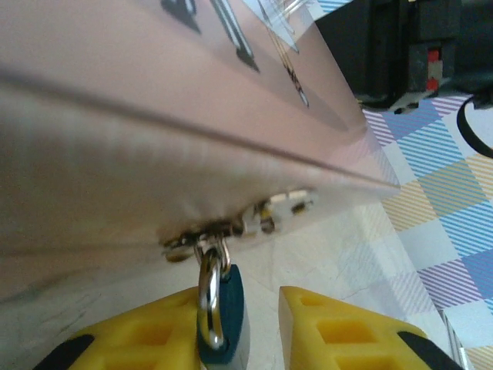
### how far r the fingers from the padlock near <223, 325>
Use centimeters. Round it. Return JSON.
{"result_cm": 2}

